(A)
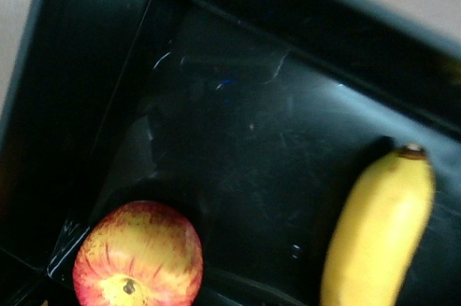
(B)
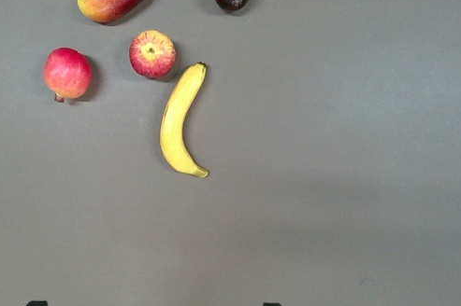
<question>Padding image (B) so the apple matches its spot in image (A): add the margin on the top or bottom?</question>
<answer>top</answer>
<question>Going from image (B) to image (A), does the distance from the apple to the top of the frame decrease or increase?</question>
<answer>increase</answer>
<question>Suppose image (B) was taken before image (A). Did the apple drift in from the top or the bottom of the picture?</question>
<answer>the top</answer>
